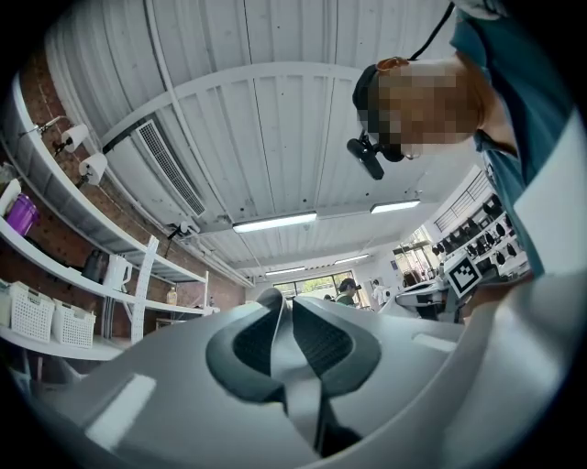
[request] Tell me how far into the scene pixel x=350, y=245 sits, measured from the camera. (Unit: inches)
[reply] 164.7 in
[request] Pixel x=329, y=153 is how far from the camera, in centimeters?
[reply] 158.5 cm
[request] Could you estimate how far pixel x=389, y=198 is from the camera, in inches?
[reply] 97.4 in
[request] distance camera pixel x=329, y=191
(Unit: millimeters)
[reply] 2152 mm
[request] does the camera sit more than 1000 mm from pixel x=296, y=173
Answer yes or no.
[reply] yes
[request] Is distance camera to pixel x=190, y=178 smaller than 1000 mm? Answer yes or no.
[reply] no
